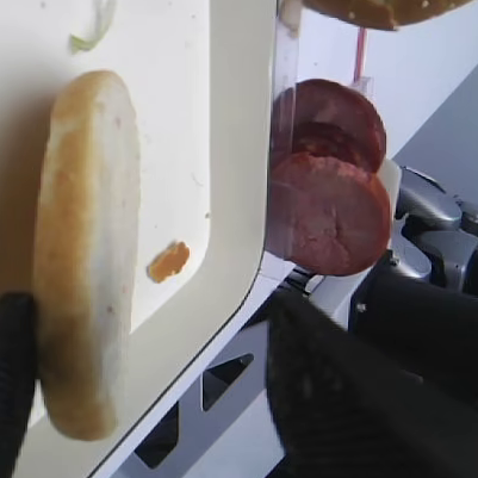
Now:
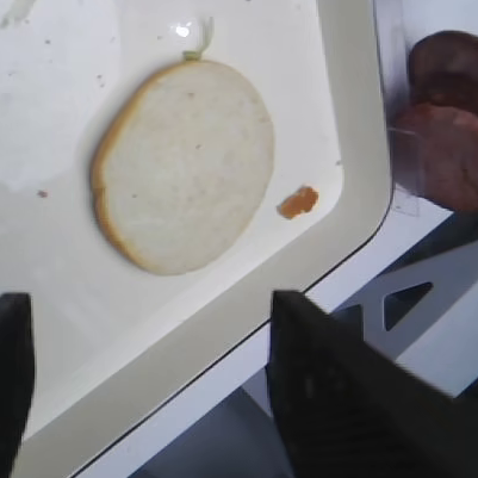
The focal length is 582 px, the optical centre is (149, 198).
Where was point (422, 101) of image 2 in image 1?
[298, 151]
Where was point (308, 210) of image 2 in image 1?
[178, 271]
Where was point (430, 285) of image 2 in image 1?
[251, 357]
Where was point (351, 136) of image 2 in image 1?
[226, 184]
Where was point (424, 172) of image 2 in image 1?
[296, 229]
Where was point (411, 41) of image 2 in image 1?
[275, 88]
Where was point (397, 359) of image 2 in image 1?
[215, 441]
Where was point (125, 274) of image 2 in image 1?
out of view
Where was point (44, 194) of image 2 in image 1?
out of view
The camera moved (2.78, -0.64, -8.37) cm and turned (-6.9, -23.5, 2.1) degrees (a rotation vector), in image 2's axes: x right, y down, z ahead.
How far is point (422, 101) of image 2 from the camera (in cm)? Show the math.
In image 1: (298, 151)
Lens distortion: small
Corrected for the turn = (298, 151) rotated by (6.9, 23.5, -2.1) degrees = (605, 47)
Disparity in x = 605 - 422 = 183 px
Pixels from centre = 605 - 149 = 456 px
Depth = (focal length * move right - pixels from centre * move ahead) / disparity = (582 * 2.78 - 456 * (-8.37)) / 183 = (1617.96 - (-3816.72)) / 183 = 5434.68 / 183 = 29.7 cm
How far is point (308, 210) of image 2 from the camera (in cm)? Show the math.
In image 1: (178, 271)
Lens distortion: small
Corrected for the turn = (178, 271) rotated by (6.9, 23.5, -2.1) degrees = (438, 198)
Disparity in x = 438 - 308 = 130 px
Pixels from centre = 438 - 149 = 289 px
Depth = (focal length * move right - pixels from centre * move ahead) / disparity = (582 * 2.78 - 289 * (-8.37)) / 130 = (1617.96 - (-2418.93)) / 130 = 4036.89 / 130 = 31.1 cm
